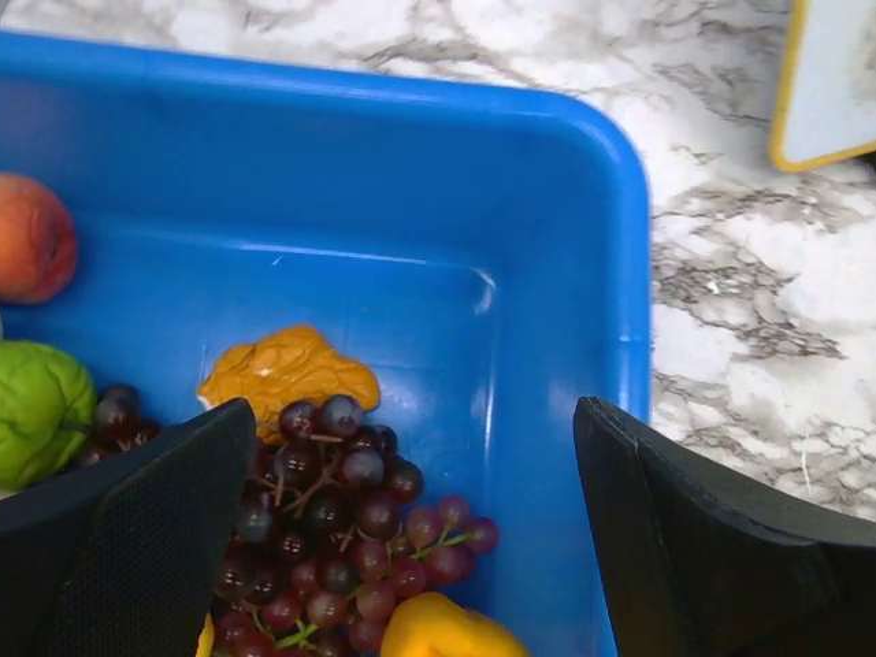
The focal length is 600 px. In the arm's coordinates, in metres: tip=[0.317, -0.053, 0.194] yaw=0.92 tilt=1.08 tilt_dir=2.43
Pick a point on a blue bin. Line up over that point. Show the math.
Blue bin: at (409, 212)
Going straight down, the gripper lands at: (393, 435)
Offset right in the picture ~ 0.006 m
Offset up in the picture ~ 0.113 m
Picture right, in the arm's axes = (cos(yaw), sin(yaw)) = (cos(0.92), sin(0.92)) = (0.606, 0.796)
Picture up, in the arm's axes = (-sin(yaw), cos(yaw)) = (-0.796, 0.606)
Move = offset right * picture right + offset up * picture up = 0.006 * (0.606, 0.796) + 0.113 * (-0.796, 0.606) = (-0.086, 0.073) m
Goal = tip + move = (0.317, -0.053) + (-0.086, 0.073) = (0.231, 0.020) m
Distance to move = sqrt((-0.086)**2 + 0.073**2) = 0.113 m
Lined up before the move (within 0.02 m)? 0.113 >= 0.02, so no
